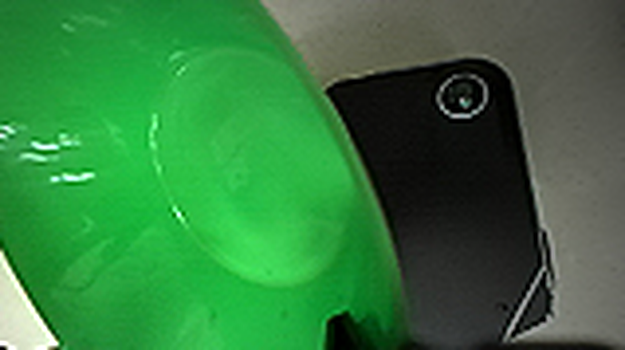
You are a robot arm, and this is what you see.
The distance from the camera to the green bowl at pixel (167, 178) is 19.0 cm.
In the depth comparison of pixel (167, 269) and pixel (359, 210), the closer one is pixel (359, 210).
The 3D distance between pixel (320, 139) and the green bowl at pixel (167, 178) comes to 8.9 cm.
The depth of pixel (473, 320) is 42.1 cm.
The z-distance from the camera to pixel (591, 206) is 61.1 cm.
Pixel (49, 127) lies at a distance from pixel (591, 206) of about 75.2 cm.
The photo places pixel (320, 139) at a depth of 15.9 cm.
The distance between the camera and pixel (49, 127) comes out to 17.6 cm.
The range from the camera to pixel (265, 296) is 18.2 cm.
